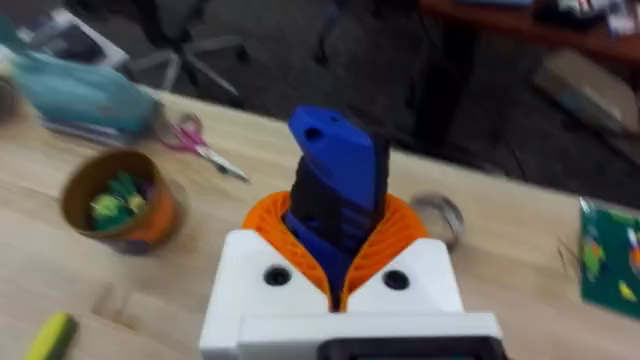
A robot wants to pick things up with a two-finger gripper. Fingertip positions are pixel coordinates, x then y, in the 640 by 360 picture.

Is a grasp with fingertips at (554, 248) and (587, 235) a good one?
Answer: No

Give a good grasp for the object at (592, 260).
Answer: [[568, 253], [602, 265]]

